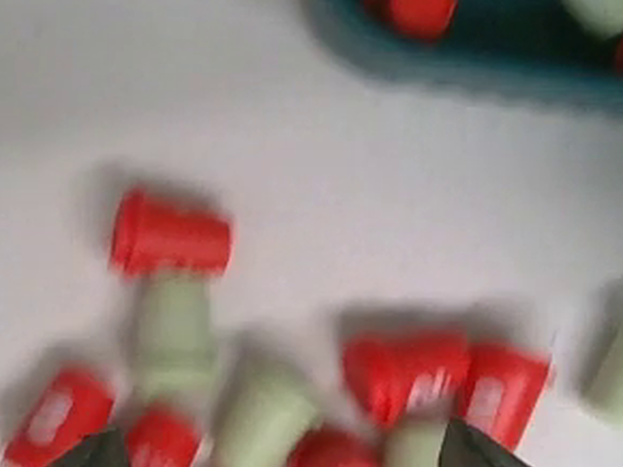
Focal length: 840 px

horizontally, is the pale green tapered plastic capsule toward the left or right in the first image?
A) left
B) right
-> A
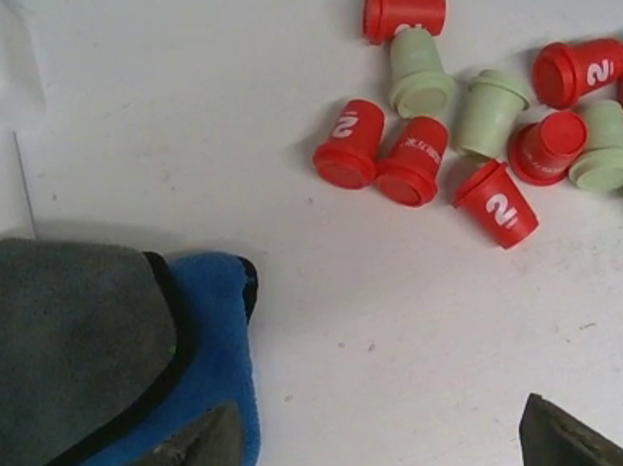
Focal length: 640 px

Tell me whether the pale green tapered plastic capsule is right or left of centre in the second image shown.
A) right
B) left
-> A
